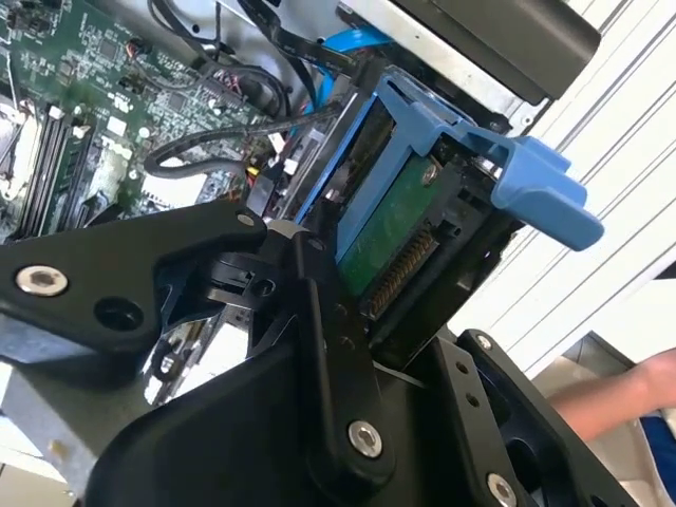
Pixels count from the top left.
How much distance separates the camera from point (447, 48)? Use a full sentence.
In camera coordinates, point (447, 48) has a depth of 17.2 centimetres.

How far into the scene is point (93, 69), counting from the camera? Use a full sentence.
The distance from the camera to point (93, 69) is 32.2 centimetres.

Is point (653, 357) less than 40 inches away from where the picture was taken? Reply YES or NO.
YES

